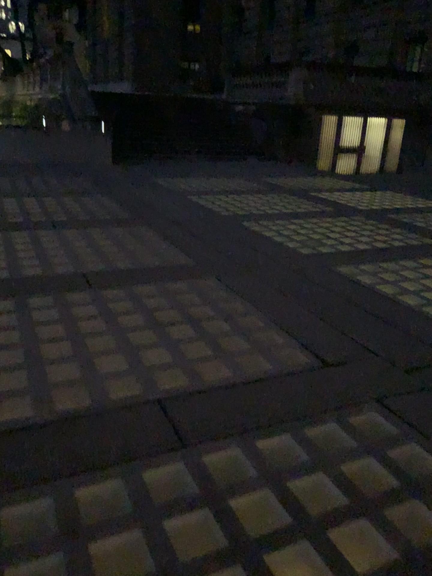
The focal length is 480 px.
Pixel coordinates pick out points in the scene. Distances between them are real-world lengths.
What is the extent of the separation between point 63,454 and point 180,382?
32.0 inches

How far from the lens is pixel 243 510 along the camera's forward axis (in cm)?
185

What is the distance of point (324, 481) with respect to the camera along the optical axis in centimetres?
203

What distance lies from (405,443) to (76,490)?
4.94 feet

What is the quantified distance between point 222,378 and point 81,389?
79cm

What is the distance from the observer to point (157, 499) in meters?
1.88

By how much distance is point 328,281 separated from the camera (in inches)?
180

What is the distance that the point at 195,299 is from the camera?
3887 millimetres

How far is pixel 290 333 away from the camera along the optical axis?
3.42 m

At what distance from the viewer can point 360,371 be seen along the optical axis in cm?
293

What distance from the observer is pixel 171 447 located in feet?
7.08

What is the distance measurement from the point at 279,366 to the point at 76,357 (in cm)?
123

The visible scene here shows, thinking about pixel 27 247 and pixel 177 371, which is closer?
pixel 177 371

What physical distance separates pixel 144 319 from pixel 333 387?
1.43 meters

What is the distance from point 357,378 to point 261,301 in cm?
127

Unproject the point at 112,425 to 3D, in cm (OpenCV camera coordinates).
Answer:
(-49, 68, 229)

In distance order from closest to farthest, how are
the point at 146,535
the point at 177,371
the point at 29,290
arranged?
the point at 146,535 < the point at 177,371 < the point at 29,290

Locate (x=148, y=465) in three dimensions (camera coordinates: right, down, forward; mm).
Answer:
(-285, 788, 2051)

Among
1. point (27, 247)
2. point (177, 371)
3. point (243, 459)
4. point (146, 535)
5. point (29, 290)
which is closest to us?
point (146, 535)

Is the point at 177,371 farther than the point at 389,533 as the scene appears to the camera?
Yes

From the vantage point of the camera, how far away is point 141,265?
4578mm

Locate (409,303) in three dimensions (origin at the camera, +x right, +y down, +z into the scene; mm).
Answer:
(1663, 189, 4102)

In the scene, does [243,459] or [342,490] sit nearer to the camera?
[342,490]
